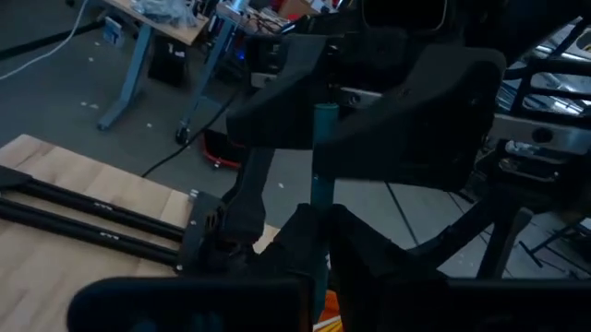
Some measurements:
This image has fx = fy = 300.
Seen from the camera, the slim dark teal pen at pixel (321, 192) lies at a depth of 10.0 cm.
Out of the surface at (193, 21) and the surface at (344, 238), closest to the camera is the surface at (344, 238).
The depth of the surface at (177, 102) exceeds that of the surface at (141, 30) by 78.9 cm.
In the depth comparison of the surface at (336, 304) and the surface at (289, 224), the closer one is the surface at (289, 224).
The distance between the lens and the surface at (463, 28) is 15.1 cm.
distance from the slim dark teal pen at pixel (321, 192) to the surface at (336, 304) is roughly 58.3 cm
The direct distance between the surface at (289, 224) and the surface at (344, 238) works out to 1.7 cm.
